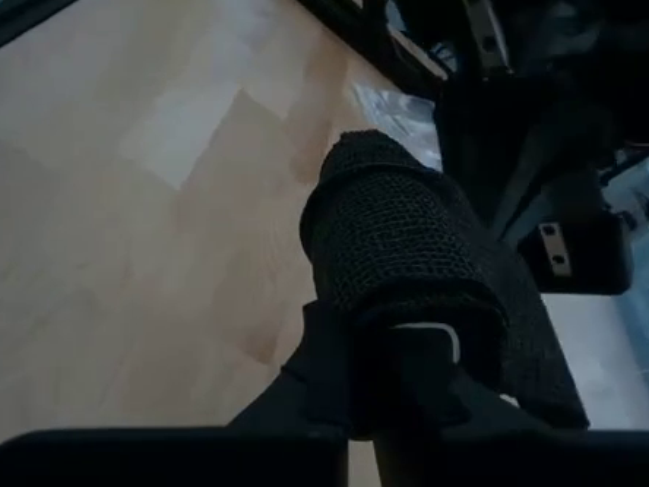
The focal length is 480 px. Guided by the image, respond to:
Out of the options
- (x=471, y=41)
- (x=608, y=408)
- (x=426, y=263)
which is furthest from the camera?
(x=608, y=408)

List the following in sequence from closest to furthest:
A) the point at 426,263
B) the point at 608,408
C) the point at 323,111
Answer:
the point at 426,263
the point at 323,111
the point at 608,408

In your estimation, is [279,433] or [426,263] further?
[426,263]

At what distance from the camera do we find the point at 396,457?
0.248 feet

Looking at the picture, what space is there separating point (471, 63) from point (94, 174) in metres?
0.189

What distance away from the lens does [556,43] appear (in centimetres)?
19.0

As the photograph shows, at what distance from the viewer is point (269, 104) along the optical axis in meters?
0.386

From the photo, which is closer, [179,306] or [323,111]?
[179,306]

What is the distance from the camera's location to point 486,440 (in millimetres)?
47

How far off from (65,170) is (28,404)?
0.384 ft

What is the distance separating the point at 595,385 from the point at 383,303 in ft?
1.656

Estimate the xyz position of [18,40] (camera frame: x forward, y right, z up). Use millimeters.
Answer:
(259, -170, 113)

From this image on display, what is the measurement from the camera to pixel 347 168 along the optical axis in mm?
123

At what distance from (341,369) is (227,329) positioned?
18.0 cm

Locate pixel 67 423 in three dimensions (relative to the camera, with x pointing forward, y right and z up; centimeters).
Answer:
(17.5, -9.7, -6.8)

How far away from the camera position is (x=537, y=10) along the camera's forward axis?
0.190 m

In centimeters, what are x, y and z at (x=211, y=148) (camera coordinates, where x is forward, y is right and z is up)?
(31.3, -7.5, 6.3)

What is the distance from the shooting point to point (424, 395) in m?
0.067

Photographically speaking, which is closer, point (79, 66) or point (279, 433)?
point (279, 433)

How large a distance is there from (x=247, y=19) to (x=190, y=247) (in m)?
0.276

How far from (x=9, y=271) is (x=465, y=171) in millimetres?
191

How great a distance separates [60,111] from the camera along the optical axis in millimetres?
251

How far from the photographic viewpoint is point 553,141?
18.9 centimetres
